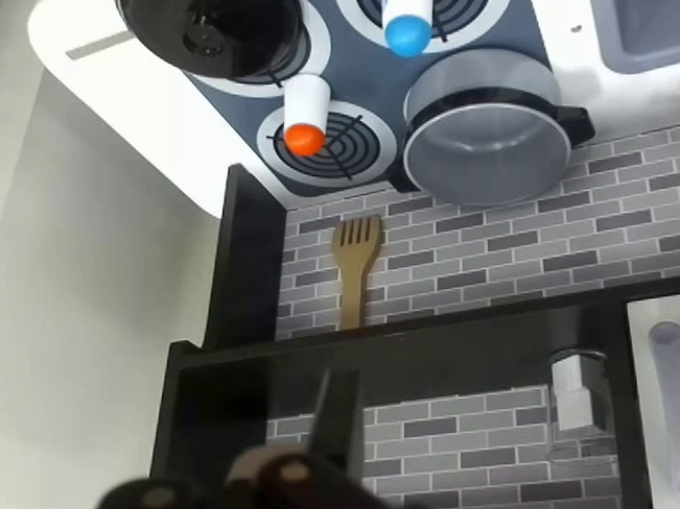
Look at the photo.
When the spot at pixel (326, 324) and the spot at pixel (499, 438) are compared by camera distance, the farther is the spot at pixel (326, 324).
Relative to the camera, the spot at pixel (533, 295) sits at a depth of 60.6 centimetres.
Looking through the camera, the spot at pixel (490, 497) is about 54.0 centimetres away.
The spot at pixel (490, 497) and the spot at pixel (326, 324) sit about 21.9 centimetres from each other.
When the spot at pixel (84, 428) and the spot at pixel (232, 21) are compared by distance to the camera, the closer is the spot at pixel (232, 21).
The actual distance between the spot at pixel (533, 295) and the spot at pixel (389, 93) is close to 19.8 centimetres.
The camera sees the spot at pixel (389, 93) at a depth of 61.2 centimetres.
